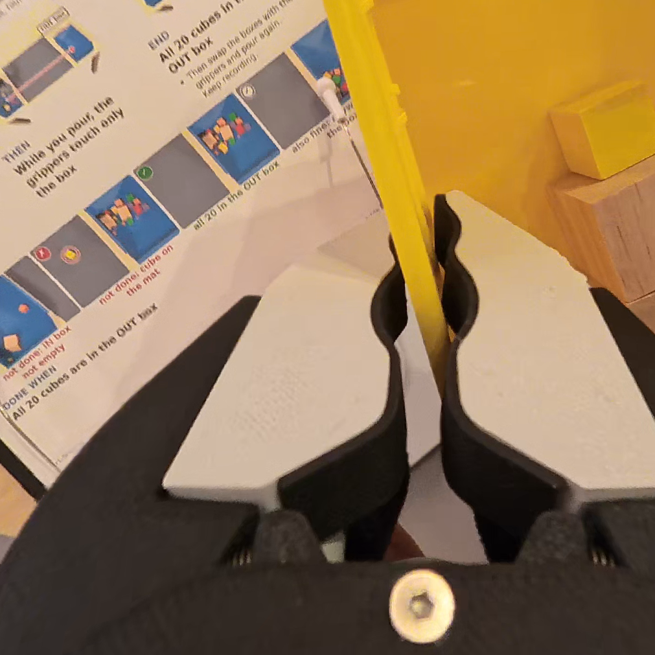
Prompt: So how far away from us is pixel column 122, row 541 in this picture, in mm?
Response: 68 millimeters

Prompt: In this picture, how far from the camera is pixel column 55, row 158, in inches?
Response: 10.7 inches

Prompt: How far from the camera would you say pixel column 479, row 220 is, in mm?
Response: 107 millimeters

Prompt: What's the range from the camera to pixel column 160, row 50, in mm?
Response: 252 millimeters

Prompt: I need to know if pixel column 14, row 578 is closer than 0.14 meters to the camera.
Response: yes

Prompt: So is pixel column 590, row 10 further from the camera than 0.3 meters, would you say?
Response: no

